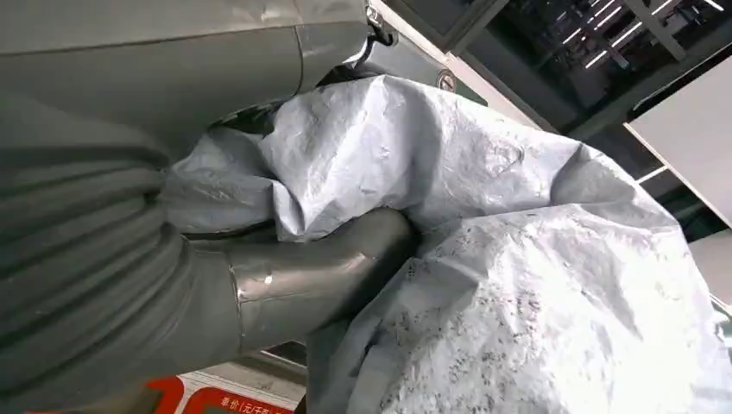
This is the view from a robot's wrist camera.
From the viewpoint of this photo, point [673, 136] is 208 cm away.
